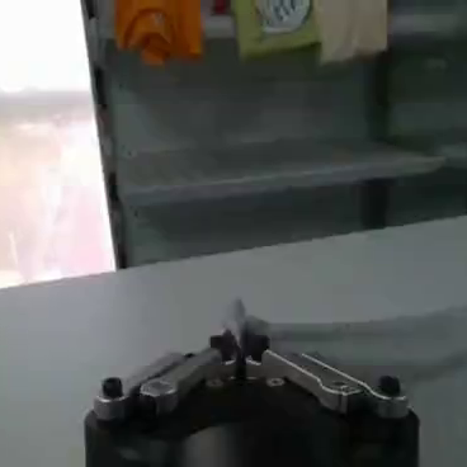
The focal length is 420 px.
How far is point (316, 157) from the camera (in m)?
1.208
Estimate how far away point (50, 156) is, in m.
1.466
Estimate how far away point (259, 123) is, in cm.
139.8
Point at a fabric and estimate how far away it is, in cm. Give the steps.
Location: (157, 24)
Opposite edges: (116, 32), (201, 32)
Apparent span = 201 - 116 = 85 px
Actual span ≈ 17.8 cm
Distance from the camera = focal length * actual span / apparent span = 420 * 17.8 / 85 = 88.0 cm
